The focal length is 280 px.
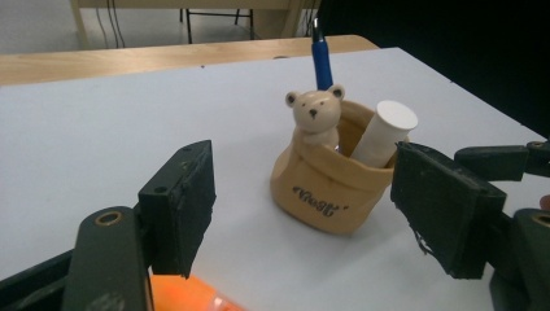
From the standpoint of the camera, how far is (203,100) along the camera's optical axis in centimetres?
30.9

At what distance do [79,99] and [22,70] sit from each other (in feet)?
0.369

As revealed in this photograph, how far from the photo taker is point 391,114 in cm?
17.3

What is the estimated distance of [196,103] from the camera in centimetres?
30.3

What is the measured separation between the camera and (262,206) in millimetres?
225

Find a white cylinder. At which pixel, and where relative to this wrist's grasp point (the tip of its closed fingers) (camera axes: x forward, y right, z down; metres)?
(384, 132), offset (0.061, 0.058, -0.016)

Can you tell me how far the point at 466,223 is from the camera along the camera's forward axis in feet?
0.228

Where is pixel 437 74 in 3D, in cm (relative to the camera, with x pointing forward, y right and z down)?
(49.3, 28.7, -14.3)

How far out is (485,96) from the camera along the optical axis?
0.975 metres

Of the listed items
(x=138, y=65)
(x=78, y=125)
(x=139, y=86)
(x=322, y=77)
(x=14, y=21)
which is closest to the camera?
(x=322, y=77)

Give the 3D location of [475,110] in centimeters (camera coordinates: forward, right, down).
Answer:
(42.1, 30.3, -6.8)

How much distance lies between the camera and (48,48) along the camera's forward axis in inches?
59.01

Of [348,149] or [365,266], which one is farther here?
[348,149]

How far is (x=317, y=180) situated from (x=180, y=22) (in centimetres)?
225.4

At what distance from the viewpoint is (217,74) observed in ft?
1.153

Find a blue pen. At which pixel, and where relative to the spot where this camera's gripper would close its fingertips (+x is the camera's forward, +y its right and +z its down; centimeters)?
(319, 55), offset (8.0, 2.1, -7.1)

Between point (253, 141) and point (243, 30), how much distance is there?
2148mm

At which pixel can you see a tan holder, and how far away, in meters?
[328,191], 0.184 meters

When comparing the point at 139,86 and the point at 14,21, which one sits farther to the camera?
the point at 14,21

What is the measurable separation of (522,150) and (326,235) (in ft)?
0.456
